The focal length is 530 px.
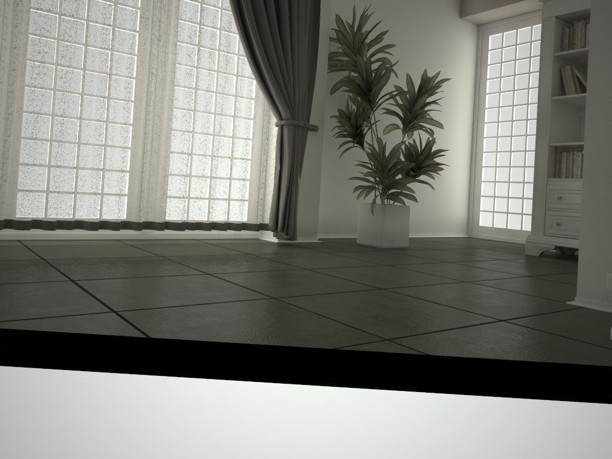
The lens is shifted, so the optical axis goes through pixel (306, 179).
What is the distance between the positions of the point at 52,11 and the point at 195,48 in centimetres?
93

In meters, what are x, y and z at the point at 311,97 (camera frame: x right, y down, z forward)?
(0.04, -0.66, 4.19)

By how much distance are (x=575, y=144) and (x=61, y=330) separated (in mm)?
4037

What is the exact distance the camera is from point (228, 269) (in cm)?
272

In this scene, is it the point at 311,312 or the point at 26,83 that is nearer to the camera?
the point at 311,312

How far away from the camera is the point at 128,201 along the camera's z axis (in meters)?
3.54

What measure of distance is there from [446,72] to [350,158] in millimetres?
1716

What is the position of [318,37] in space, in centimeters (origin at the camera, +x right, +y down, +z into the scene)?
(10, -113, 419)

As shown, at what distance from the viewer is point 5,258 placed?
2635mm

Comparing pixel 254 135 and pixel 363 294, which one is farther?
pixel 254 135

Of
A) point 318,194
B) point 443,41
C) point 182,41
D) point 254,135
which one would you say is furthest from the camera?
point 443,41

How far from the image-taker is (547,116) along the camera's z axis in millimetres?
4430

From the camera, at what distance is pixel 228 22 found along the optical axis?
3859 millimetres

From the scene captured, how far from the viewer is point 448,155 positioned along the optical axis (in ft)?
19.6

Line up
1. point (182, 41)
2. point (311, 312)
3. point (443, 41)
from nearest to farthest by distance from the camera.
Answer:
1. point (311, 312)
2. point (182, 41)
3. point (443, 41)

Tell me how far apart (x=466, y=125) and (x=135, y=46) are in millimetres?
3993

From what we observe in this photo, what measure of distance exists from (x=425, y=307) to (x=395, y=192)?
2.34m

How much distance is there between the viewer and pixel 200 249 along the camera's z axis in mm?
3474

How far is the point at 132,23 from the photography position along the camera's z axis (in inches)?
136

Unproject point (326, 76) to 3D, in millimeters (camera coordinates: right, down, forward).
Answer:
(172, -881, 4521)

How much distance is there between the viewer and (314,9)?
13.8ft

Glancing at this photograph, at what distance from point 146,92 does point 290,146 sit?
1.08 m

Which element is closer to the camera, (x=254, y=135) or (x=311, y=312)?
(x=311, y=312)
